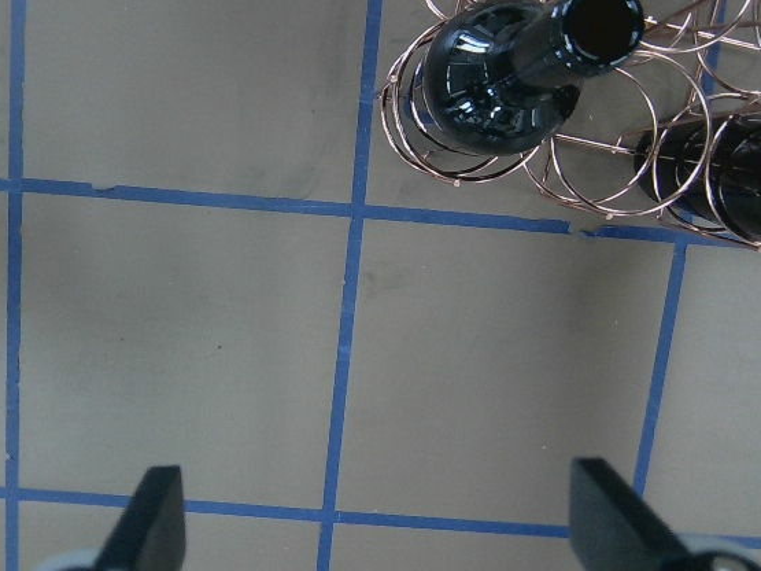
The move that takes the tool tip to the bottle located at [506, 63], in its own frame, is 6.0 centimeters right, 12.0 centimeters up and 10.3 centimeters forward.
